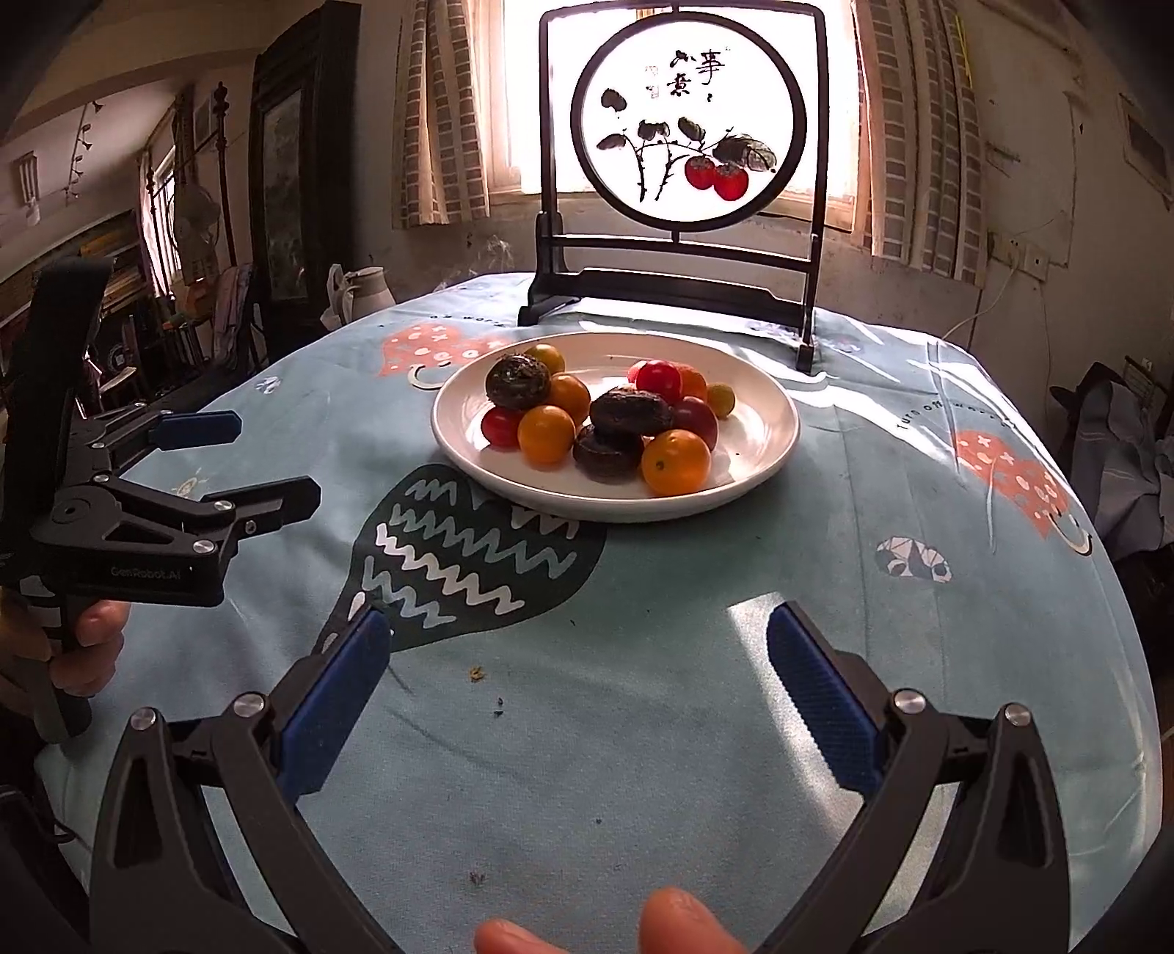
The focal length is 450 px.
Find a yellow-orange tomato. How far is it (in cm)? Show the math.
Pixel: (674, 465)
Endpoints: (640, 462), (709, 462)
Size in pixels = 709 - 640 = 69 px
Physical size ≈ 3.7 cm
Depth = focal length × physical size / size in pixels = 450 × 3.7 / 69 = 24.1 cm
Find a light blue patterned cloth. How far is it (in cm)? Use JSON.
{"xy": [629, 746], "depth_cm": 14.7}
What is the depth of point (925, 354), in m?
0.459
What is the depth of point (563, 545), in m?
0.226
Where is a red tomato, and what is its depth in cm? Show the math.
Pixel: (658, 376)
Endpoints: (639, 368), (681, 389)
Size in pixels = √((681 - 639)² + (389 - 368)²) = 47 px
Physical size ≈ 2.9 cm
Depth = focal length × physical size / size in pixels = 450 × 2.9 / 47 = 27.8 cm
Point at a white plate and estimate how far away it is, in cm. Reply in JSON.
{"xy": [756, 439], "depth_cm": 29.9}
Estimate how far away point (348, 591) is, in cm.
21.0
